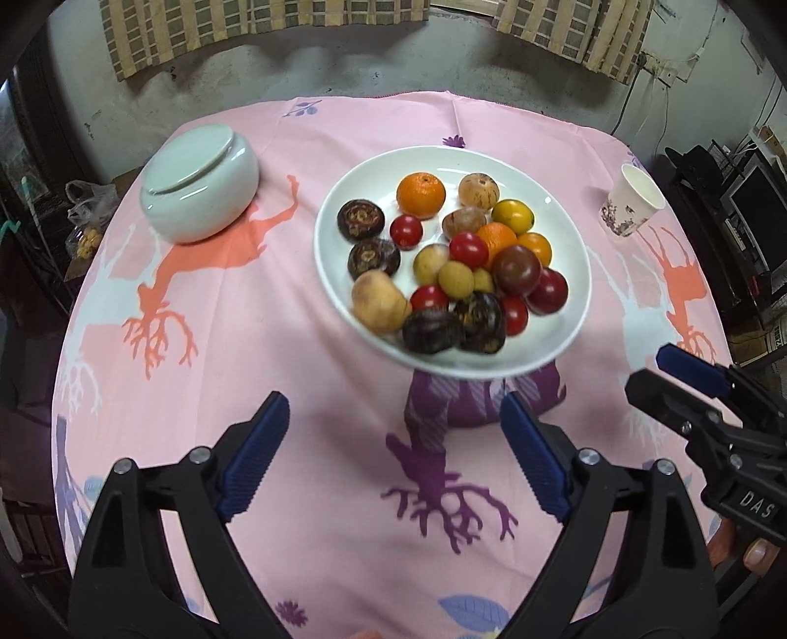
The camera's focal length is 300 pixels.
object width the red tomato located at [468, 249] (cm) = 3.2
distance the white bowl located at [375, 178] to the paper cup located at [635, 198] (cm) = 29.5
